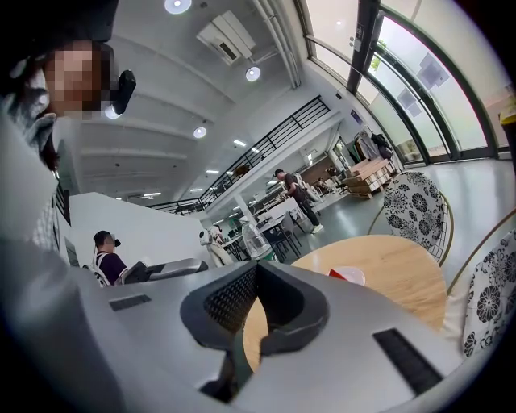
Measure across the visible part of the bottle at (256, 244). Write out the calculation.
Actual span ≈ 7.5 cm
Edges: (247, 250), (265, 239)
Span in the image = √((265 − 247)² + (250 − 239)²) = 21 px
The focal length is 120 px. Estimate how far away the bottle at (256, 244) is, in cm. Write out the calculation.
Distance from the camera = focal length × actual span / span in the image = 120 × 7.5 / 21 = 42.9 cm
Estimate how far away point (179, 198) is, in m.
6.76
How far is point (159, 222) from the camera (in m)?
2.83
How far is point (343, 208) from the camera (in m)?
2.81
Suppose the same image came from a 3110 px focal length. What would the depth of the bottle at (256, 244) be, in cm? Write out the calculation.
Distance from the camera = focal length × actual span / span in the image = 3110 × 7.5 / 21 = 1110.7 cm
